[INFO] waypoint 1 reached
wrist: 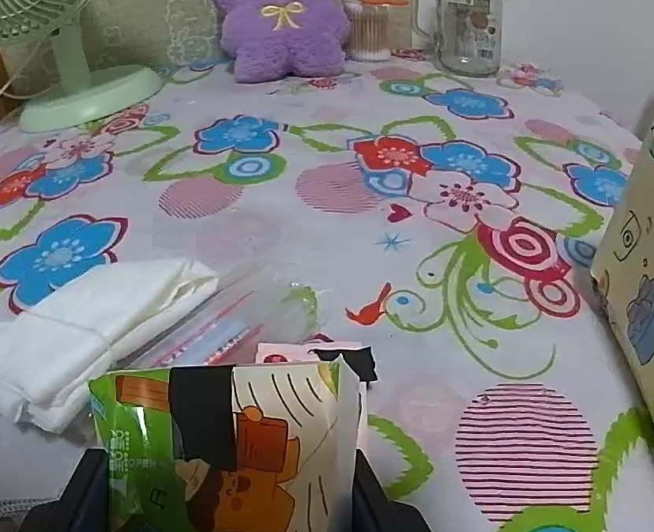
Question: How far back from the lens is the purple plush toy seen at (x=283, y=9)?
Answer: Approximately 45.9 cm.

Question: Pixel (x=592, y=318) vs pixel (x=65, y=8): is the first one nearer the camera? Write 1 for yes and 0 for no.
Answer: 1

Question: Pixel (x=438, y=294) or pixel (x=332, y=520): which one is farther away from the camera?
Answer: Pixel (x=438, y=294).

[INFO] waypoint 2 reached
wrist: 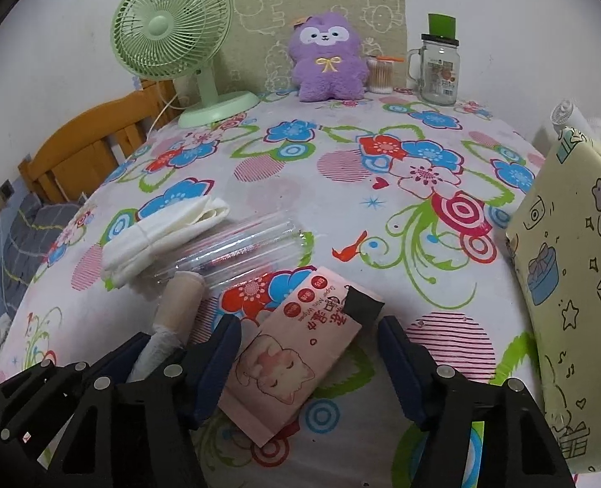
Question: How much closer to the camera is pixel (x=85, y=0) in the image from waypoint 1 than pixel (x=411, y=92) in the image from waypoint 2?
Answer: 7.5 cm.

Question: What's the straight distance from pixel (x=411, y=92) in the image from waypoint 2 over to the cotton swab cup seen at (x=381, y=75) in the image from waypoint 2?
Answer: Approximately 8.5 cm.

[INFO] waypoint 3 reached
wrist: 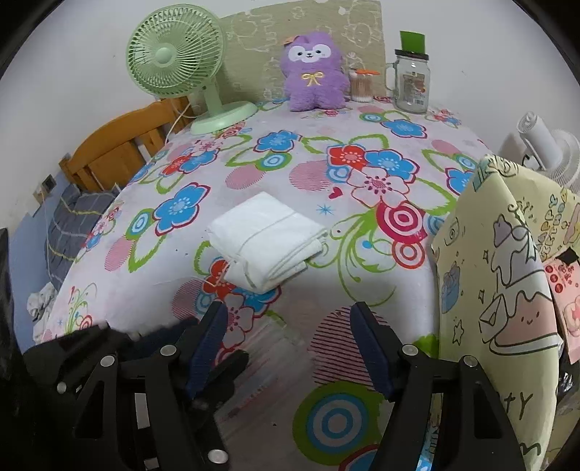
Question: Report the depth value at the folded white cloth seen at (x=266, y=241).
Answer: Approximately 16.0 cm.

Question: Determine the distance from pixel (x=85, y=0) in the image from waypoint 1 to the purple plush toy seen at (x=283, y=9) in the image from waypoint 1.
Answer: Approximately 19.7 cm.

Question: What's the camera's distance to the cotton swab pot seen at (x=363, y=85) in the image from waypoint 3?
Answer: Approximately 37.6 cm.

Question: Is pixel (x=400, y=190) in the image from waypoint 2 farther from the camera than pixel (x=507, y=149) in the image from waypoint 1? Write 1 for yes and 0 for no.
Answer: 0

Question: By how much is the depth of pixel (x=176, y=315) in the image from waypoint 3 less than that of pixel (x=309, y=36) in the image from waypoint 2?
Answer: 19.8 cm.

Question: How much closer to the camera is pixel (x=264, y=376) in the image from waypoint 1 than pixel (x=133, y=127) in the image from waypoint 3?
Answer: 44.9 cm.

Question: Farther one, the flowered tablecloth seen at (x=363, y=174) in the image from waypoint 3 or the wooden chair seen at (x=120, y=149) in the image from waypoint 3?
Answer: The wooden chair.

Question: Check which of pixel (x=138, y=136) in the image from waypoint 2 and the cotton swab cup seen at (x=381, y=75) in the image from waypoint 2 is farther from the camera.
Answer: Pixel (x=138, y=136) in the image from waypoint 2.

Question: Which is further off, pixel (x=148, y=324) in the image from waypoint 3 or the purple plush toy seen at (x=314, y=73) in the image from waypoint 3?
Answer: The purple plush toy seen at (x=314, y=73) in the image from waypoint 3.

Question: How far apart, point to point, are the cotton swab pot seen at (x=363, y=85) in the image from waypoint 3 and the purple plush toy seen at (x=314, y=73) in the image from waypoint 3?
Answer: Approximately 11.9 cm.

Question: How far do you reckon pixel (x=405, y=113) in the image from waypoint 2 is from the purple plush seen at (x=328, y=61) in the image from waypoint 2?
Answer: Approximately 16.5 cm.

